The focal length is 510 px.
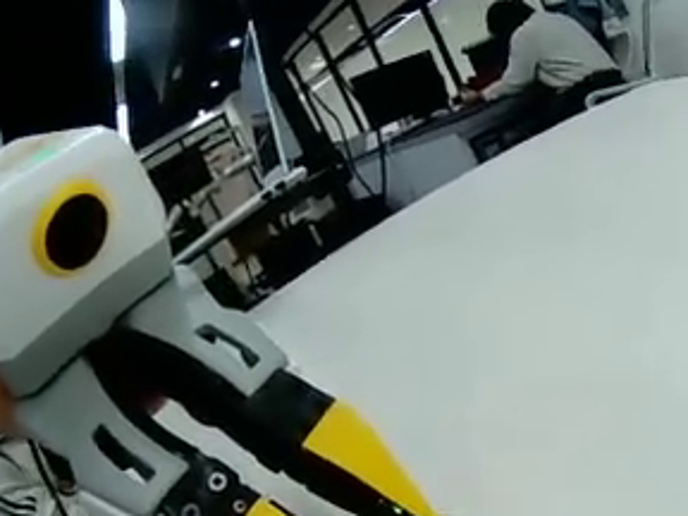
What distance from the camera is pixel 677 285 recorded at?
212mm

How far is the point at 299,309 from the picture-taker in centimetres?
51.6

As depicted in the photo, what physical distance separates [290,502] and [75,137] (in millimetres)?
182

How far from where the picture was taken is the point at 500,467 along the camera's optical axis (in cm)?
16.8

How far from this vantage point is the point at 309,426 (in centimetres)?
14.6

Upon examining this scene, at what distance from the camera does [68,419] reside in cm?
13.0

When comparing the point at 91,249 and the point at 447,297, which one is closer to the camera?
the point at 91,249

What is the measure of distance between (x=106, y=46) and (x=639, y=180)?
4.007 metres

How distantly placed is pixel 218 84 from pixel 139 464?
518.1 centimetres

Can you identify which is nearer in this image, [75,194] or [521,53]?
[75,194]

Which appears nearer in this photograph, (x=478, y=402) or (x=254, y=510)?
(x=254, y=510)

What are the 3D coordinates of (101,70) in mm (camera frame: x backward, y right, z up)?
(-3715, -2101, 1625)

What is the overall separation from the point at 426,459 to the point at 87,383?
0.447 ft

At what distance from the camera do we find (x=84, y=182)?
0.396ft

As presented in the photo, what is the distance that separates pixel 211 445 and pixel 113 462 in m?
0.211

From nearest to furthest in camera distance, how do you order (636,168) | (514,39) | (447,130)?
(636,168), (514,39), (447,130)

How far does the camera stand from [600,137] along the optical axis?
593mm

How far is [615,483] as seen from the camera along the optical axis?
0.428 ft

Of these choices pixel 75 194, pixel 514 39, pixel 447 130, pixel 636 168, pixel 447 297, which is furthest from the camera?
pixel 447 130

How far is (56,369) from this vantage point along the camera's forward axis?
132 millimetres

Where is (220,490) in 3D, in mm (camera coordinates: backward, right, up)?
(-126, -37, -61)

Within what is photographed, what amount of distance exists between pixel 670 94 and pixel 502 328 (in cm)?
70.5

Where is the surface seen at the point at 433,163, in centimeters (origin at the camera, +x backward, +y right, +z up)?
(-227.1, 39.5, 43.8)
